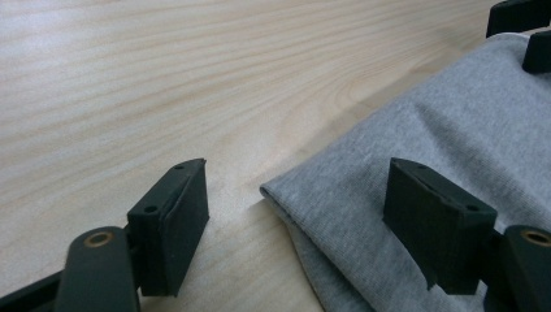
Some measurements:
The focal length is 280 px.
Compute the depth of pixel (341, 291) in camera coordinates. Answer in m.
around 0.094 meters
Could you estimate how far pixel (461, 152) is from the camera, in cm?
around 11.8 centimeters
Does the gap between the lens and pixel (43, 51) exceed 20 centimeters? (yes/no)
no
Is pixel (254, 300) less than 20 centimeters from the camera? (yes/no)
yes
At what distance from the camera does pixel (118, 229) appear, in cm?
around 6.3 centimeters
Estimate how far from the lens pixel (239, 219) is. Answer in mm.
around 112 millimeters
